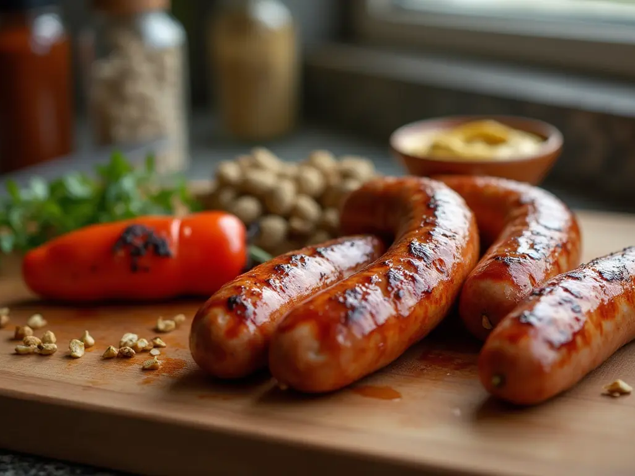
* **closer one (the green herb sprig, the grilled sausage seen at [381, 286]):** grilled sausage
* **the wooden bowl rim depth (from camera) (centimetres):** 70
* **the yellow mustard depth from viewpoint (centimetres):** 67
